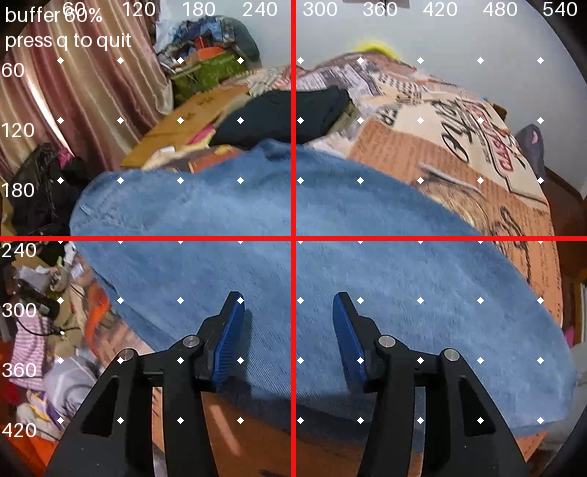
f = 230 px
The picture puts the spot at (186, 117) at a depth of 0.698 meters.
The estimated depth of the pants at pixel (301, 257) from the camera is 0.152 meters.
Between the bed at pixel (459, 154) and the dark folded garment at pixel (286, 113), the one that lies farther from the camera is the dark folded garment.
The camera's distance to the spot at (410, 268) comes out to 0.139 meters.
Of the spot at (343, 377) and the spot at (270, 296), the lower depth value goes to the spot at (343, 377).
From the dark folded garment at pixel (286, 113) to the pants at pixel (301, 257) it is 0.325 meters.
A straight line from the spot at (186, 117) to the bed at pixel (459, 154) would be 0.852 meters long.
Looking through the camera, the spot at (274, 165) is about 0.225 meters away.
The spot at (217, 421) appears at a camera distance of 0.093 meters.
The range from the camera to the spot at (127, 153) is 1.232 meters.
